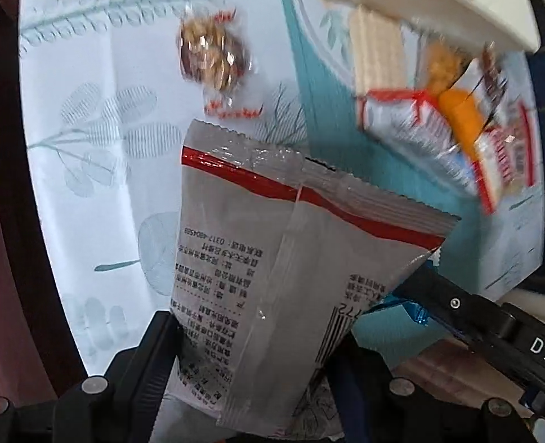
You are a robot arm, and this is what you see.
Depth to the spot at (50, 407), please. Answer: ~6.7 cm
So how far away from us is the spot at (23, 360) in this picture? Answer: ~40.1 cm
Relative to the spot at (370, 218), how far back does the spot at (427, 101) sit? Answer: ~13.9 cm
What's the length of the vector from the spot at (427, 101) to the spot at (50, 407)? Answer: ~27.4 cm
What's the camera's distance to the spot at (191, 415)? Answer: ~25.4 cm
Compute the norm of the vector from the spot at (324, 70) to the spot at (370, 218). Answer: ~22.4 cm
